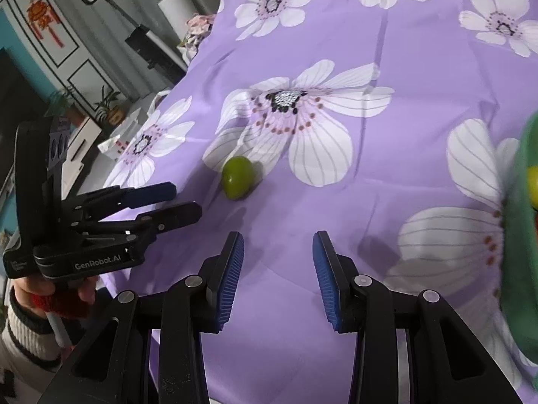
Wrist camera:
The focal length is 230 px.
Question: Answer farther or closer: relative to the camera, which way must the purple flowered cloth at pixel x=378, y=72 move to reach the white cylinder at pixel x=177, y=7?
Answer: Farther

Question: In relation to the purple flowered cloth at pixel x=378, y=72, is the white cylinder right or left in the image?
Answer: Left

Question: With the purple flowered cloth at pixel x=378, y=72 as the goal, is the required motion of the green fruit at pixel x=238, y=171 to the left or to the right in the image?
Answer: Right

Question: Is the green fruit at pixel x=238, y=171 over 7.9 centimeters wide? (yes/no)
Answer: No

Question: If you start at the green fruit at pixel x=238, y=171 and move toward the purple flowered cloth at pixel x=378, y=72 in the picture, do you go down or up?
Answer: Up

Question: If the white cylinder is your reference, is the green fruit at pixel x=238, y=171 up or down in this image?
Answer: Down

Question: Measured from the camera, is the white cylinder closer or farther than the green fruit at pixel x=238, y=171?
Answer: Farther

